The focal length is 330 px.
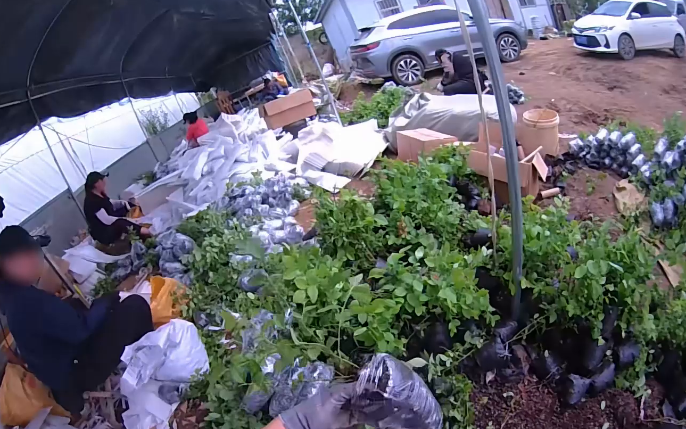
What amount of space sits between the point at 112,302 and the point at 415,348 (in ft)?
3.870

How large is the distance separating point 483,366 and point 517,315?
202 millimetres

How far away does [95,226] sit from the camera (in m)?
2.549

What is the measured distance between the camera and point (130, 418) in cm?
87.6

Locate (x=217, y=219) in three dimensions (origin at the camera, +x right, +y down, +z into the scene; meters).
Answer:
(-0.769, 0.028, 1.920)

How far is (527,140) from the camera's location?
5.993 ft

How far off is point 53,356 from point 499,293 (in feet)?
5.074

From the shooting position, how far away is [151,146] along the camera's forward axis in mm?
4795

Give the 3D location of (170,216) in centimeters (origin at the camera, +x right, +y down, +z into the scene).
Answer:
(-151.5, 0.1, 259.9)

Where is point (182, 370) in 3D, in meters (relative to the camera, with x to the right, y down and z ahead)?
(-0.606, 0.601, 1.045)

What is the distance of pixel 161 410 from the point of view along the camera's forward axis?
93.0 centimetres

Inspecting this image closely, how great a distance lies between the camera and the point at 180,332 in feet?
3.696

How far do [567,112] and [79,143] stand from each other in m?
5.461

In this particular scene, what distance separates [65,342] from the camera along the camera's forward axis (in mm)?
731

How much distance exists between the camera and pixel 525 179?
5.446 feet

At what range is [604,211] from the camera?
149.8 cm
